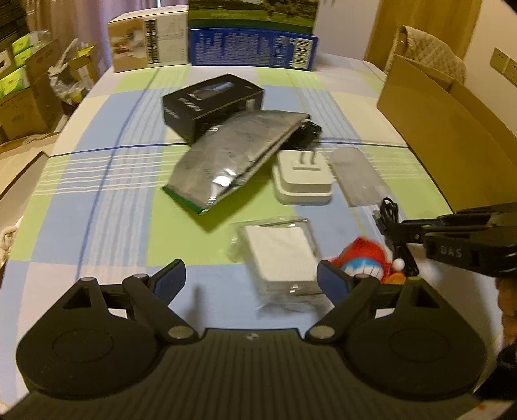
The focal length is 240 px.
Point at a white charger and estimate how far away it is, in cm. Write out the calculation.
Location: (302, 179)
Edges: (273, 177), (333, 177)
Apparent size = 333 - 273 = 60 px
True size: about 6.5 cm
Distance from the camera = focal length * true size / apparent size = 240 * 6.5 / 60 = 26.0 cm
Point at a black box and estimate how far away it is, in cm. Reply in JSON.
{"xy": [212, 99], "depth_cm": 29.3}
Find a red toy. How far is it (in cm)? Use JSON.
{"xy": [365, 258], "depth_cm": 17.3}
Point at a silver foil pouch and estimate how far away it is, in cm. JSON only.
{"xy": [226, 162], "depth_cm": 22.7}
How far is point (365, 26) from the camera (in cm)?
59.2
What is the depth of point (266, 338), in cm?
5.8
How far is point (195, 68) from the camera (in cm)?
45.9
